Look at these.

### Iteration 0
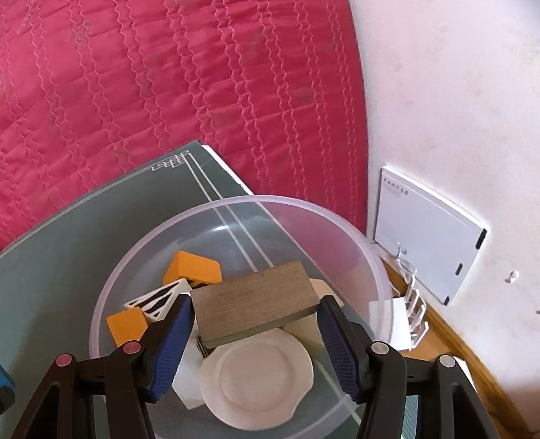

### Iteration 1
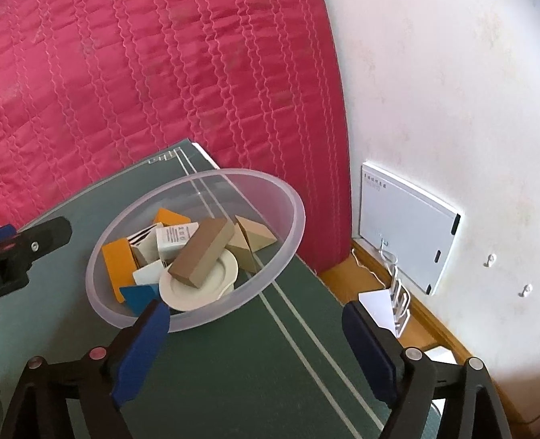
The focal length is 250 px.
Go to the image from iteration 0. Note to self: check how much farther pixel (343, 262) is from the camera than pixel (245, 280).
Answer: 7.0 cm
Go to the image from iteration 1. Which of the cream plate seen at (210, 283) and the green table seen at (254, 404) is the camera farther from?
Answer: the cream plate
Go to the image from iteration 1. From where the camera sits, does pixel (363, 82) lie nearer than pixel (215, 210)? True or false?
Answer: false
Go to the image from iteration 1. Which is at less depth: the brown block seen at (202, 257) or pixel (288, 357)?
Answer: pixel (288, 357)
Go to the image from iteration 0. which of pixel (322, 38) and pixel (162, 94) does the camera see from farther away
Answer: pixel (322, 38)
